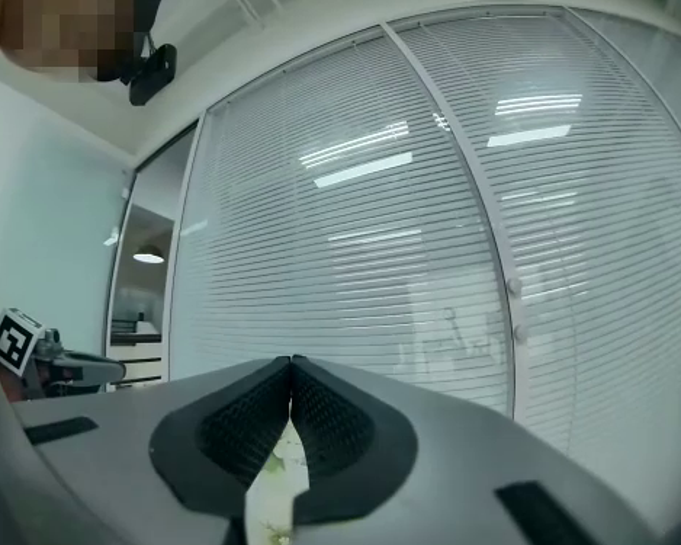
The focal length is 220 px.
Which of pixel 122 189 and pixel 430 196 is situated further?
pixel 122 189

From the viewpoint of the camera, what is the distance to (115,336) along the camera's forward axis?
41.28 inches

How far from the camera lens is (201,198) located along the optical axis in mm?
789

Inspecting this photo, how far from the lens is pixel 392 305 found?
0.533m

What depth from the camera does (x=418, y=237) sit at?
53.9 cm

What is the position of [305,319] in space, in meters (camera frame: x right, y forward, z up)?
(-0.091, 0.584, -0.127)

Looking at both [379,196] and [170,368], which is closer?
[379,196]

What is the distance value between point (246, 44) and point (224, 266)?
1.726 m

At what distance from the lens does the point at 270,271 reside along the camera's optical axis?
637mm

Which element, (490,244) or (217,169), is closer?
(490,244)

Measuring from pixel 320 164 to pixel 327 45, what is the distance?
748mm

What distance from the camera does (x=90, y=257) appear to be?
87.3 cm

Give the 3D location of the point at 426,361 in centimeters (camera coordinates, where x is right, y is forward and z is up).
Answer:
(19.8, 49.2, -20.2)

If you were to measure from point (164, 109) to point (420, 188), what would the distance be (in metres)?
2.200

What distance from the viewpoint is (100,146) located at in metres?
0.864

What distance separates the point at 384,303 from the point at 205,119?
1339mm

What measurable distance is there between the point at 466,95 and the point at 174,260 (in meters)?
1.247

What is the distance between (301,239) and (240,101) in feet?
3.082

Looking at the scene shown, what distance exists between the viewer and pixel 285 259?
0.630m

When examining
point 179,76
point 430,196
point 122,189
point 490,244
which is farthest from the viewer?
point 179,76

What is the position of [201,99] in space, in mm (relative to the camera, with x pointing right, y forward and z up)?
(-899, 1000, 1169)

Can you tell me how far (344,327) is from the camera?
0.554m

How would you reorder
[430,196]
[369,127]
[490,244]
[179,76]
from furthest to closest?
1. [179,76]
2. [369,127]
3. [430,196]
4. [490,244]
